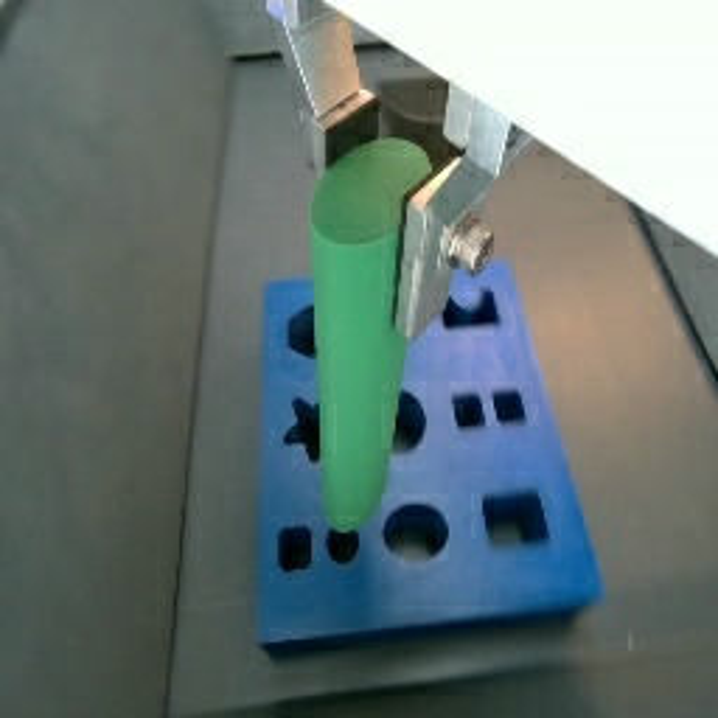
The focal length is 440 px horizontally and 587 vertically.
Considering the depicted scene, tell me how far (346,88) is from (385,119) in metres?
0.478

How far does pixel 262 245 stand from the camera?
49.3 centimetres

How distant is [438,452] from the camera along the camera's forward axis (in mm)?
330

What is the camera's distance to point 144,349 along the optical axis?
38.2 centimetres

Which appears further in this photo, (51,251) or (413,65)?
(413,65)

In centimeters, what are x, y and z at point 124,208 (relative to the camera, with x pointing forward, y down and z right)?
(41.2, -10.9, -21.4)

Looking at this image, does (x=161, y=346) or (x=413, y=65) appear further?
(x=413, y=65)

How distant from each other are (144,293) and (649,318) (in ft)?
1.620

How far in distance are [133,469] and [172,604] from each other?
0.272 ft

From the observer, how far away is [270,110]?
601 mm

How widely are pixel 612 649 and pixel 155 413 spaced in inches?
14.93

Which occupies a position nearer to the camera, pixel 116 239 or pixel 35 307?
pixel 35 307

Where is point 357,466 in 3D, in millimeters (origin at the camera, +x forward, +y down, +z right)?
(193, 34, 3)

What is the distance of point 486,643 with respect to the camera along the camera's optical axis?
12.46 inches

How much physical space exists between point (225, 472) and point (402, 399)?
6.26 inches

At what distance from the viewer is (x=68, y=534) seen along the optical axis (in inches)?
11.49

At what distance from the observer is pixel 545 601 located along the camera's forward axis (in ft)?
0.931

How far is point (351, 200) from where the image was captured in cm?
12.4

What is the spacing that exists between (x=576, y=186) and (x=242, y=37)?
19.35 inches

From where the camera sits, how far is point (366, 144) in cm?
13.8

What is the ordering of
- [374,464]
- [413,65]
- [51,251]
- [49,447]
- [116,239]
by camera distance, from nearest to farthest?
[374,464] → [49,447] → [51,251] → [116,239] → [413,65]

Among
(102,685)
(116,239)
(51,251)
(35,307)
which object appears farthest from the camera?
(116,239)

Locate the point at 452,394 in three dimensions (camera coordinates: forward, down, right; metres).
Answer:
(0.350, 0.019, 0.081)
